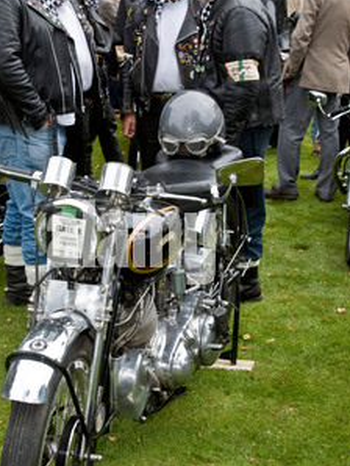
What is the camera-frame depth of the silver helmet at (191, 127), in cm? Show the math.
Opposite edges: (191, 90), (192, 156)
Physical size across the view ≈ 29.9 cm
Apparent size = √((192 − 191)² + (156 − 90)²) = 66 px
Focal length ≈ 740 px
Distance = focal length × physical size / apparent size = 740 × 29.9 / 66 = 335.2 cm
